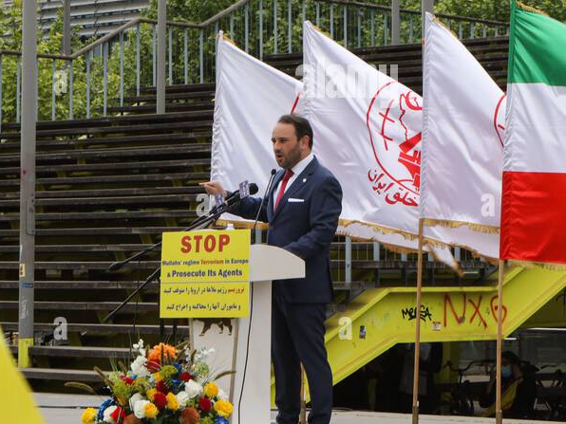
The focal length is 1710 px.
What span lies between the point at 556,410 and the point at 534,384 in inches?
26.4

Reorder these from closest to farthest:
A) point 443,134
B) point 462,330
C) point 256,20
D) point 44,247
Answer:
1. point 443,134
2. point 462,330
3. point 44,247
4. point 256,20

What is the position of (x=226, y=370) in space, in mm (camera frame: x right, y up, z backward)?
(-320, -900, -9802)

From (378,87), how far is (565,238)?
310cm

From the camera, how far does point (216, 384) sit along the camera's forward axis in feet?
30.8

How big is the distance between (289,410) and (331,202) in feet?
4.17

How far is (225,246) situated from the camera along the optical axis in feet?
31.2

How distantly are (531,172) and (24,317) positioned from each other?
277 inches

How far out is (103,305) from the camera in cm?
1724

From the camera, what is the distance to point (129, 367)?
31.8 ft

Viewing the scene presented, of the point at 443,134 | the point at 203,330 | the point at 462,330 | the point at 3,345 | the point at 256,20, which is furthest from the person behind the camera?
the point at 256,20

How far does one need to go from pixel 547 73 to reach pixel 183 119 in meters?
12.2

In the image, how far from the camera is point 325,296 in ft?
33.4

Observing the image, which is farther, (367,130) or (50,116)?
(50,116)

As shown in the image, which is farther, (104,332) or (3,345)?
(104,332)

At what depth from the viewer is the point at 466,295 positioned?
16131 millimetres

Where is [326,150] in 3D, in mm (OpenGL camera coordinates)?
(349, 498, -13801)

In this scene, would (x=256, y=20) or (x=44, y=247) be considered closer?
(x=44, y=247)

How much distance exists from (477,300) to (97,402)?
13.4 feet

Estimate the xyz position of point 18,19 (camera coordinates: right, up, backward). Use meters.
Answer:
(-6.58, 4.80, -42.68)

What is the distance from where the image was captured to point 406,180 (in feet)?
44.7

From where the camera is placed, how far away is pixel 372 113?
539 inches

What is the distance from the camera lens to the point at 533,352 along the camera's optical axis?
918 inches
